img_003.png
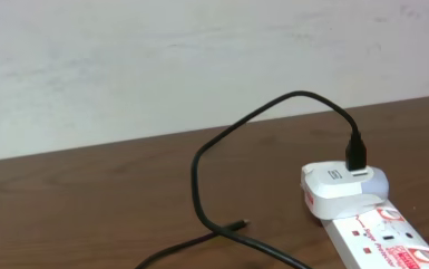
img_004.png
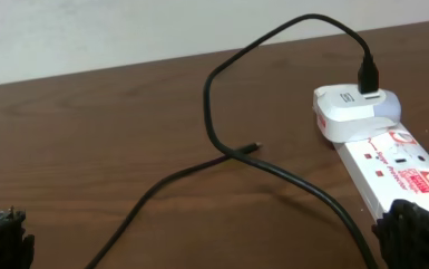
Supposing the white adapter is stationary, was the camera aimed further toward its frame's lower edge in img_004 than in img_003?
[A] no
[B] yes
B
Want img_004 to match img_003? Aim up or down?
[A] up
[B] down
A
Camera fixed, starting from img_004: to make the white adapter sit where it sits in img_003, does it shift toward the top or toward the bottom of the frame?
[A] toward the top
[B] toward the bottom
B
